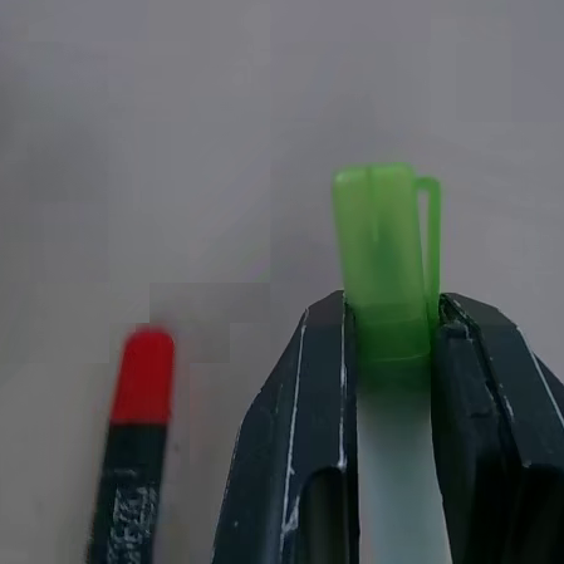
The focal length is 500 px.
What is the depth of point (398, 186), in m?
0.08
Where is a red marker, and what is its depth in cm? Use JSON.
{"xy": [128, 498], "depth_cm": 13.7}
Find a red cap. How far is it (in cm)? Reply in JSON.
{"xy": [142, 401], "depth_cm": 14.8}
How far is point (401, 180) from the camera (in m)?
0.08
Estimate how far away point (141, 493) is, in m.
0.14
